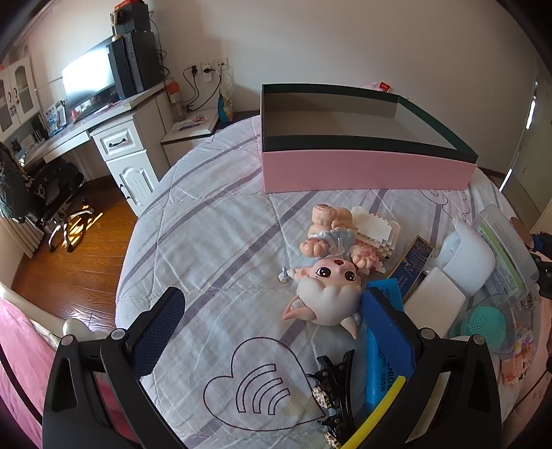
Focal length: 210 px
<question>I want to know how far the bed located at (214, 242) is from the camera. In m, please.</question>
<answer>0.166 metres</answer>
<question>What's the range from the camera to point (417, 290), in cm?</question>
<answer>11.2 centimetres</answer>
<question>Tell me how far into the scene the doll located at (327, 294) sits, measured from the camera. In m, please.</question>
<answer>0.105 metres</answer>
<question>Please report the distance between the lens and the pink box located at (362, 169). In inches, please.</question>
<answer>7.4 inches</answer>
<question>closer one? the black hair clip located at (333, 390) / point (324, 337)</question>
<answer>the black hair clip located at (333, 390)</answer>
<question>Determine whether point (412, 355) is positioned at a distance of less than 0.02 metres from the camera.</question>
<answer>no</answer>
